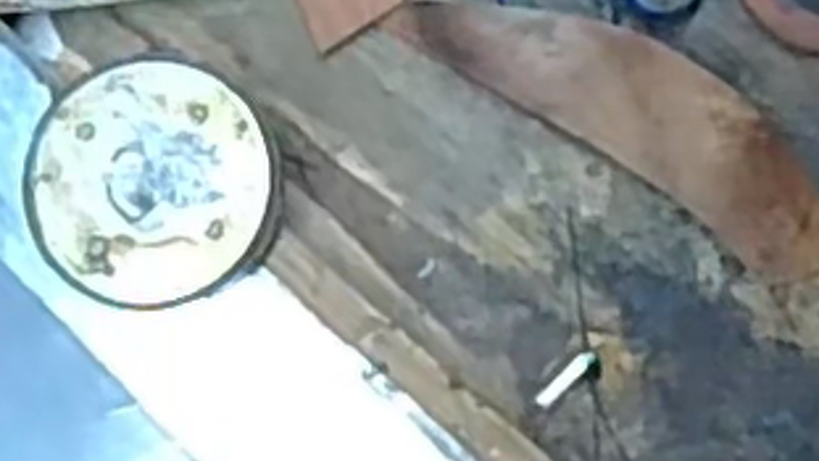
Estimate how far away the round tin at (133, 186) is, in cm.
47.2
